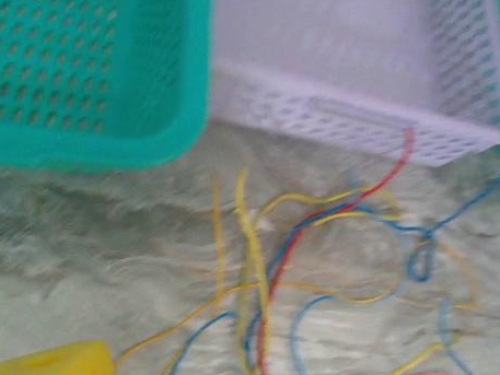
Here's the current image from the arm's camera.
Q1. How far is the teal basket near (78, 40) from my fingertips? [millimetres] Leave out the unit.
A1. 286

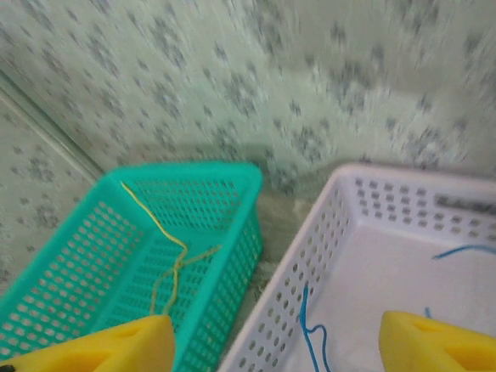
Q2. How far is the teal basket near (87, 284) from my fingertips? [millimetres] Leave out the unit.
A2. 410

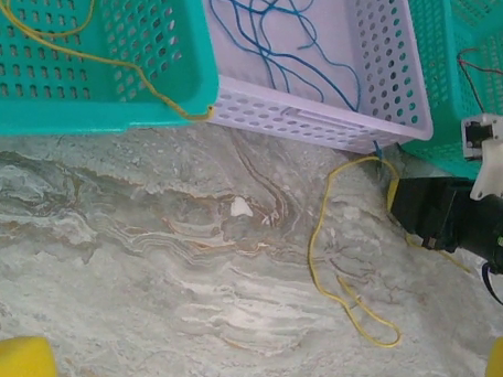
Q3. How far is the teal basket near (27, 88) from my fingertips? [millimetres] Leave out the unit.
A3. 286

